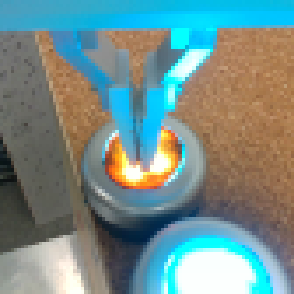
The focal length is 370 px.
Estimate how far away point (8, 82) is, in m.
1.055
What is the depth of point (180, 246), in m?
0.154
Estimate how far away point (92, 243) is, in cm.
22.5
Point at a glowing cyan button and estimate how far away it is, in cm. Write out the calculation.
Location: (208, 264)
Edge pixels: (166, 266), (260, 266)
Apparent size = 260 - 166 = 94 px
Actual size ≈ 3.8 cm
Depth = focal length · actual size / apparent size = 370 · 3.8 / 94 = 15.0 cm
